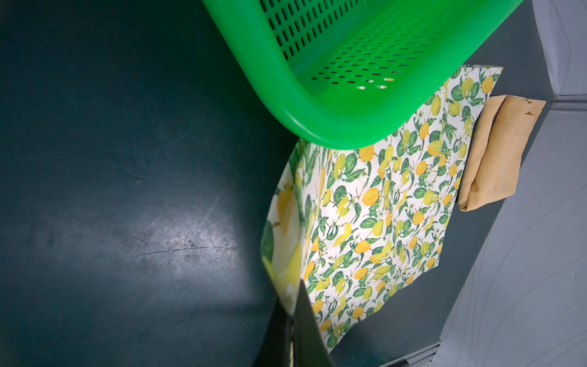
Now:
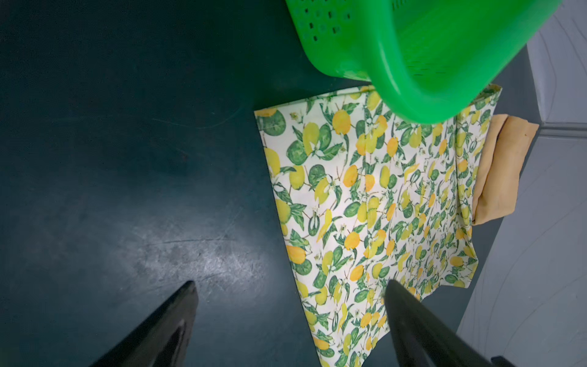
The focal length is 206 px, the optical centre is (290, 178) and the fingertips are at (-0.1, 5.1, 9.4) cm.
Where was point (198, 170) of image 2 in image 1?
[156, 189]
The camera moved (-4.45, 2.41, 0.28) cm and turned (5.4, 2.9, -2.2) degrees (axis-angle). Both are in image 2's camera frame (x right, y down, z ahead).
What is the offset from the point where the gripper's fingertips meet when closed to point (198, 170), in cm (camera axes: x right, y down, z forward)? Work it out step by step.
In image 1: (156, 189)
Lens distortion: small
Without the rotation = (156, 189) rotated by (-5.4, -2.9, 2.2) degrees = (139, 204)
Shift in x = 139 - 198 = -59 px
Pixels from centre = 139 - 290 = -151 px
Depth = (focal length × move right - pixels from centre × move ahead) / shift = (206 × (-4.45) - (-151) × 0.28) / (-59) = (-916.7 - (-42.28)) / (-59) = -874.42 / (-59) = 14.8 cm
Right of the camera = (x - centre x) × depth / focal length = (198 - 290) × 14.8 / 206 = -6.6 cm
Down from the camera = (y - centre y) × depth / focal length = (170 - 178) × 14.8 / 206 = -0.6 cm
Offset = (right, down, depth) - fingertips = (-6.6, -0.6, 14.8) - (-0.1, 5.1, 9.4) = (-6.5, -5.7, 5.4) cm
Between the fingers? no
